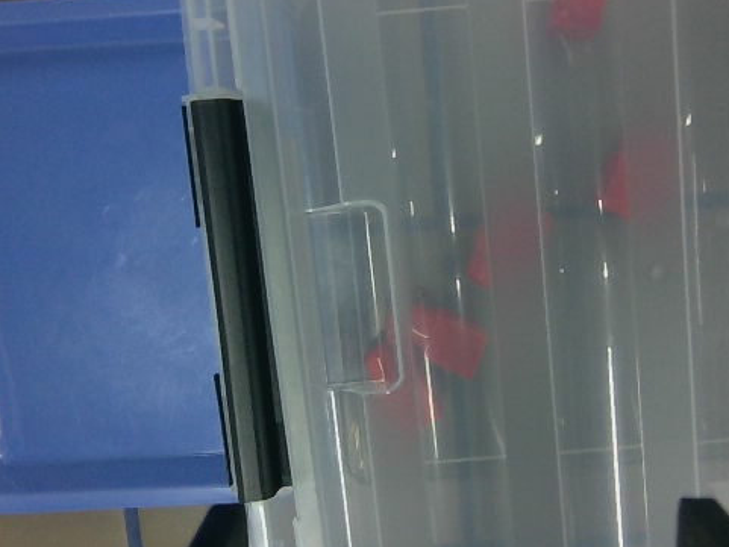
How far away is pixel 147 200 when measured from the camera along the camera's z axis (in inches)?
18.66

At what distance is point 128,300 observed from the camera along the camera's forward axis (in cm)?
48.6

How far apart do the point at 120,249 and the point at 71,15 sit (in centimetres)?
14.9

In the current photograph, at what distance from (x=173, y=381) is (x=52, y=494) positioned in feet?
0.372

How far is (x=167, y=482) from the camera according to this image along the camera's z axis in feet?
1.609

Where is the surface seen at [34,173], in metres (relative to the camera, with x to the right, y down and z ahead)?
(-0.219, -0.067, 0.478)

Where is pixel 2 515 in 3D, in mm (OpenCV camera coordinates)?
(-258, 173, 519)

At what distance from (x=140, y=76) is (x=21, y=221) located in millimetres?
127

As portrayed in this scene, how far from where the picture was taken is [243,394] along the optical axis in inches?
11.38

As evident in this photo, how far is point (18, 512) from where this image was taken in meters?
0.500

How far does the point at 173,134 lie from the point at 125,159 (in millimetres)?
37

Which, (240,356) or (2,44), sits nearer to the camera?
(240,356)

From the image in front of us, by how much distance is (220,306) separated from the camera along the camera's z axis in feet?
0.924

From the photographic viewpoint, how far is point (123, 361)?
49.3 centimetres

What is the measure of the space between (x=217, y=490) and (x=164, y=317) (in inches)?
4.81

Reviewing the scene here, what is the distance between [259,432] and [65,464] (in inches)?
11.05

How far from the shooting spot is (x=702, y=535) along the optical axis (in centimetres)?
13.0

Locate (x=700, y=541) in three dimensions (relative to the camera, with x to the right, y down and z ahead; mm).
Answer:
(64, 51, 131)

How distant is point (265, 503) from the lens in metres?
0.300

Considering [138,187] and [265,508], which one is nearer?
[265,508]

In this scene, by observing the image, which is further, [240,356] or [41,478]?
[41,478]
